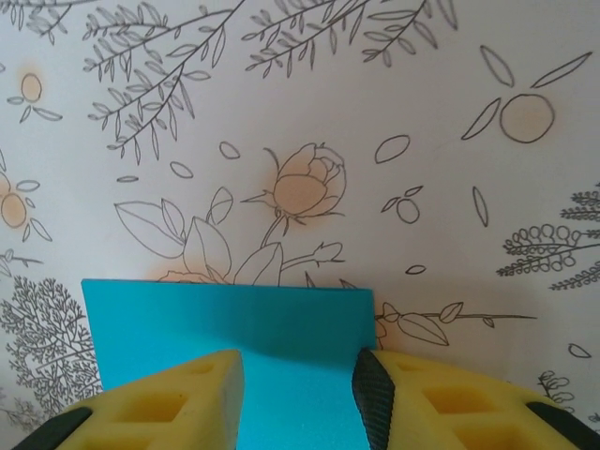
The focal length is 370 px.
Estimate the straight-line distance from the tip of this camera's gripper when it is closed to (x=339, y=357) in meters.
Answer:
0.008

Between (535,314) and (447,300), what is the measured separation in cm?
1.8

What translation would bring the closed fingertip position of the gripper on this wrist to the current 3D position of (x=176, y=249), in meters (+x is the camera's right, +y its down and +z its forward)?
(-0.037, -0.028, 0.010)

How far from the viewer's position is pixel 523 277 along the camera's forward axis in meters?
0.07

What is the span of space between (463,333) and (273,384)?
53 mm

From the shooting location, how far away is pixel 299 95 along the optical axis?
0.08m

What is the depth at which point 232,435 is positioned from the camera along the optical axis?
81 millimetres

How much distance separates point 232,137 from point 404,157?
0.04 meters

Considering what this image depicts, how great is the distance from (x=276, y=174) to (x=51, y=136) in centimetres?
7.5

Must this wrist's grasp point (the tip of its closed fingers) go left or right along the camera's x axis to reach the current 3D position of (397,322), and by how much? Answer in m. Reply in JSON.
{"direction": "right", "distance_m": 0.021}

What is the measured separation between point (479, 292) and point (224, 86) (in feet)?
0.25

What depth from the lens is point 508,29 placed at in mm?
68

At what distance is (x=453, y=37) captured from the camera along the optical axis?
0.232 ft

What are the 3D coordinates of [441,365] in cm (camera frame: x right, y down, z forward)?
(3.0, 3.0, 7.8)

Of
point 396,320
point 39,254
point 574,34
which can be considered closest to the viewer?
point 574,34

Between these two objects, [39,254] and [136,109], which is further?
[39,254]

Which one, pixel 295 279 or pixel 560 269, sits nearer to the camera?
pixel 560 269

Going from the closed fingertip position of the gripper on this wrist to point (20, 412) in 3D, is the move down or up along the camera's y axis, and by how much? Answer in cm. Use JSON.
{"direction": "down", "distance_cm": 4.0}

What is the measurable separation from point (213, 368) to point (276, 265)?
0.094 feet

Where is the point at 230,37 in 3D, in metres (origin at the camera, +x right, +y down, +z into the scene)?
(-0.017, -0.044, 0.085)

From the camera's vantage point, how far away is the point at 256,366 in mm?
103

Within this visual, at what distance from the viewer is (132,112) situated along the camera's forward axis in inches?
3.89

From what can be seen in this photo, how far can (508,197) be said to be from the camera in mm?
73

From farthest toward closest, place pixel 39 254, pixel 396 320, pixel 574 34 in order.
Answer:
pixel 39 254
pixel 396 320
pixel 574 34

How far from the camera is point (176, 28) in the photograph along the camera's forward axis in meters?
0.09

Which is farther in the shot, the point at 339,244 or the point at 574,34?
the point at 339,244

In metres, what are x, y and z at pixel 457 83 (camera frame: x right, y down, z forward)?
(0.031, -0.028, 0.072)
